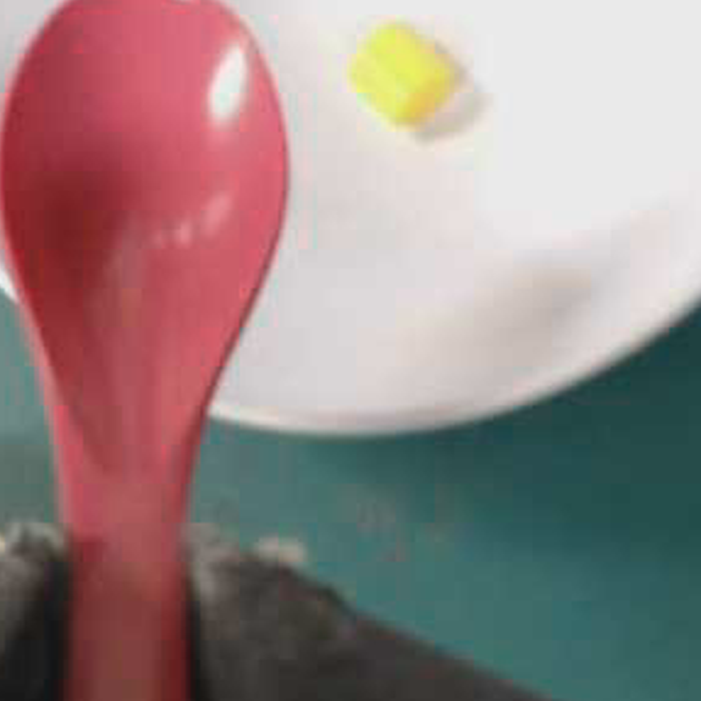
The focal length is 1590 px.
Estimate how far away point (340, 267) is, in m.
0.281
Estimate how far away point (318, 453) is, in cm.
29.8
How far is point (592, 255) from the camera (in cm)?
26.3
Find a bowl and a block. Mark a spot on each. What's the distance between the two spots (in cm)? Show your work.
Bowl: pixel (648, 216), depth ~ 25.8 cm
Block: pixel (399, 76), depth ~ 27.7 cm
Gap in the image plane ~ 4.7 cm
Depth gap = 27.7 - 25.8 = 1.9 cm
Total distance = sqrt(gap in the image plane**2 + depth gap**2) = sqrt(4.7**2 + 1.9**2) = 5.1 cm
